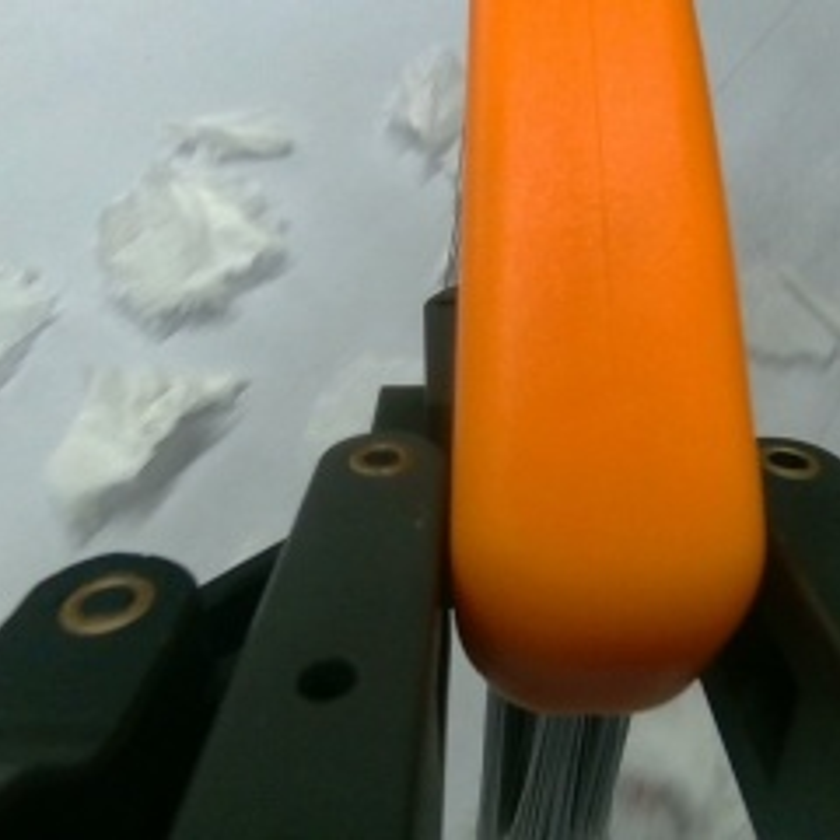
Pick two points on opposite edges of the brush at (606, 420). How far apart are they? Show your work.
True size ≈ 2.9 cm
Edge pixels: (453, 420), (750, 420)
Apparent size = 750 − 453 = 297 px
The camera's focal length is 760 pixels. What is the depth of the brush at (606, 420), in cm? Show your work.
Depth = focal length × true size / apparent size = 760 × 2.9 / 297 = 7.4 cm
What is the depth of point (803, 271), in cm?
24.5
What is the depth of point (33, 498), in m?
0.20
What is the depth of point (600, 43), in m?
0.09
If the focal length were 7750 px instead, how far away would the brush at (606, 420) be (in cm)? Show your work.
Depth = focal length × true size / apparent size = 7750 × 2.9 / 297 = 75.7 cm
